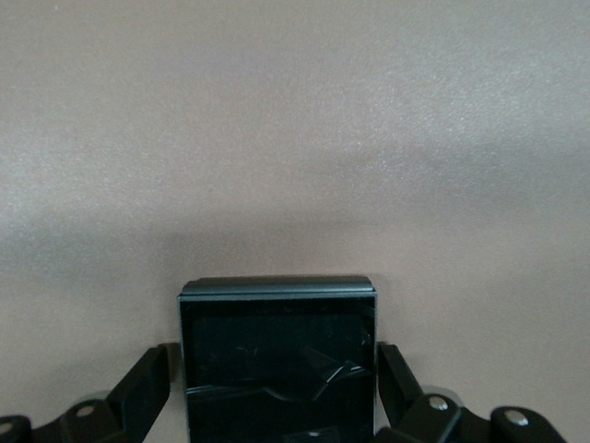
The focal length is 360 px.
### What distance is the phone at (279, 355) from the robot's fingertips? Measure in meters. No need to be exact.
0.03 meters

